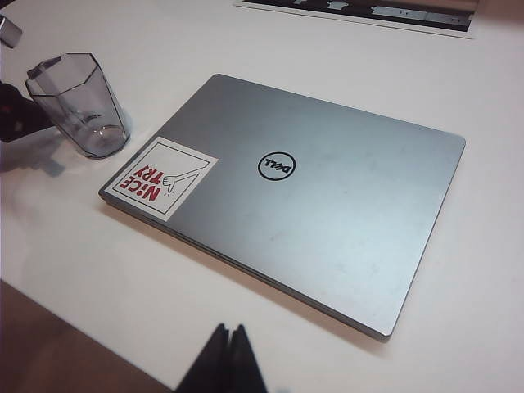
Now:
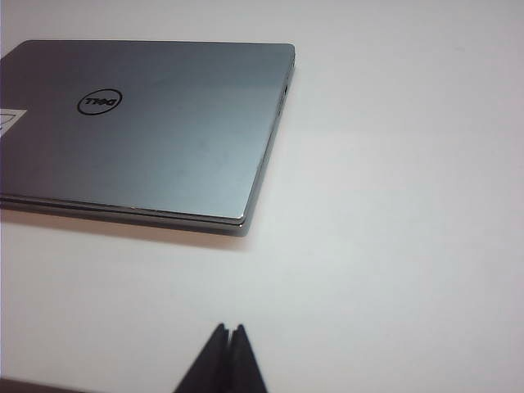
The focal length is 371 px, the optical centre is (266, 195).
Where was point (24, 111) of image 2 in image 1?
[216, 160]
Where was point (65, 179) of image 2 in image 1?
[247, 244]
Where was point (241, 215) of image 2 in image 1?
[390, 332]
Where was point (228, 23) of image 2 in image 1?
[399, 83]
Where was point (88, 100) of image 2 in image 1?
[267, 161]
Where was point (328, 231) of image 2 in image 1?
[463, 366]
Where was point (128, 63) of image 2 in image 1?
[303, 125]
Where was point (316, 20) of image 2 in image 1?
[493, 99]
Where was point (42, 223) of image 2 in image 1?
[223, 272]
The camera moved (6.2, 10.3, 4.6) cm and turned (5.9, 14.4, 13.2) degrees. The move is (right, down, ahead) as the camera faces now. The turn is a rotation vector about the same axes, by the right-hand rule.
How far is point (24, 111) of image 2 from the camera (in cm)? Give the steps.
In image 1: (216, 160)
Lens distortion: small
Corrected for the turn = (216, 160) rotated by (-5.9, -14.4, -13.2) degrees = (114, 221)
Disparity in y = 221 - 111 = 110 px
Pixels from centre = 221 - 195 = 26 px
Depth = (focal length * move down - pixels from centre * move ahead) / disparity = (371 * 10.3 - 26 * 4.6) / 110 = (3821.3 - 119.6) / 110 = 3701.7 / 110 = 33.7 cm
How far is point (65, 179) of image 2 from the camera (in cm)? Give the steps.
In image 1: (247, 244)
Lens distortion: small
Corrected for the turn = (247, 244) rotated by (-5.9, -14.4, -13.2) degrees = (167, 301)
Disparity in y = 301 - 179 = 122 px
Pixels from centre = 301 - 195 = 106 px
Depth = (focal length * move down - pixels from centre * move ahead) / disparity = (371 * 10.3 - 106 * 4.6) / 122 = (3821.3 - 487.6) / 122 = 3333.7 / 122 = 27.3 cm
